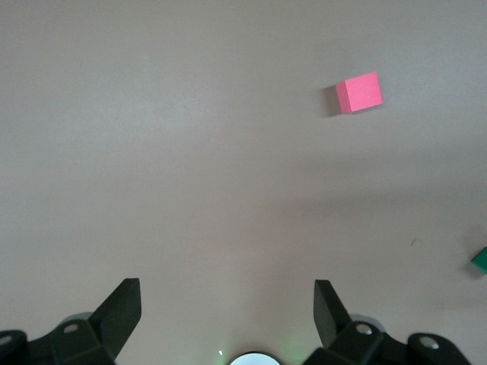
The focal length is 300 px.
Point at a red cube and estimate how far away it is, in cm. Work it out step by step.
Pixel: (359, 93)
Opposite edges: (355, 77), (363, 108)
Size in pixels = sqrt((363 - 355)^2 + (108 - 77)^2) = 32 px
Real size: about 5.8 cm
Distance from the camera = focal length * real size / size in pixels = 300 * 5.8 / 32 = 54.4 cm
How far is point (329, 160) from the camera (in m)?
0.62
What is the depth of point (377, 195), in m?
0.64
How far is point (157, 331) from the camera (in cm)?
70.1
